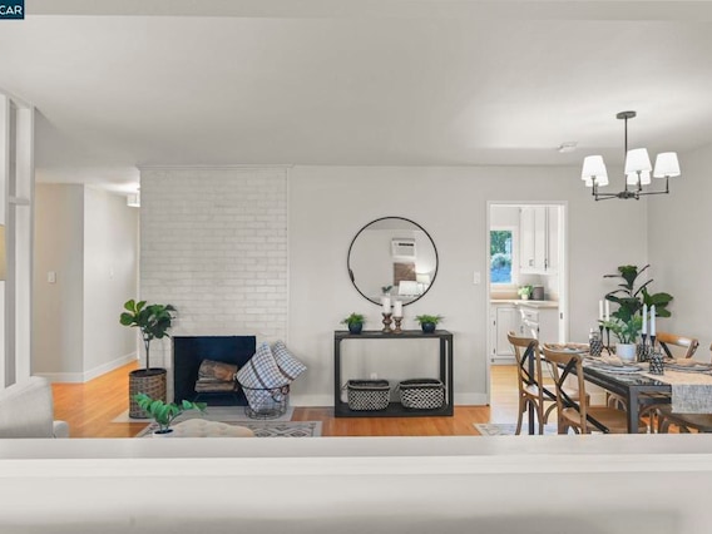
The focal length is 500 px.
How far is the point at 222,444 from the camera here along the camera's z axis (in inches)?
56.4

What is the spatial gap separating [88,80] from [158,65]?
0.52m

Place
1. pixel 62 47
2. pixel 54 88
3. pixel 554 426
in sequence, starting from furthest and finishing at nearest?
pixel 554 426 > pixel 54 88 > pixel 62 47

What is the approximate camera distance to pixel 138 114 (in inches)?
135

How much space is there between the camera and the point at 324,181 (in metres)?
5.19

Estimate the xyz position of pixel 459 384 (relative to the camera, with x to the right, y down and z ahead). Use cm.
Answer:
(108, 123, 524)

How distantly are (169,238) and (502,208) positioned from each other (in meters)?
4.90

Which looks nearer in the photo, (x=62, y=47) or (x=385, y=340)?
(x=62, y=47)

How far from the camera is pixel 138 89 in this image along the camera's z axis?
2.92 m

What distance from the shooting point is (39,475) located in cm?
130

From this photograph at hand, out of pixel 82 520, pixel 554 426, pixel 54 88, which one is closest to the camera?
pixel 82 520

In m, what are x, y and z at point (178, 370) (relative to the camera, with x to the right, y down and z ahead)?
(-1.84, 1.07, 5.12)

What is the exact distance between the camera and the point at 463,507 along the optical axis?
1.40 metres

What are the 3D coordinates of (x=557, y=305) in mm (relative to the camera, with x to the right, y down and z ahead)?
(2604, 495, 6489)

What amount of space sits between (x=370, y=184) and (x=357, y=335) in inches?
61.8

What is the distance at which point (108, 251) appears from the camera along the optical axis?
6.80 metres

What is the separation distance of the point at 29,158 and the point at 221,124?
127 centimetres

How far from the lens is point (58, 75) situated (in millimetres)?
2705

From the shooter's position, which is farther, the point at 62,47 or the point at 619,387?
the point at 619,387

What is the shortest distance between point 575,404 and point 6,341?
3639 mm

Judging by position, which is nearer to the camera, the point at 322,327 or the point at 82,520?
the point at 82,520

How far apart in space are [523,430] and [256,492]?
11.7ft

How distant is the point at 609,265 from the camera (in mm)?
5339
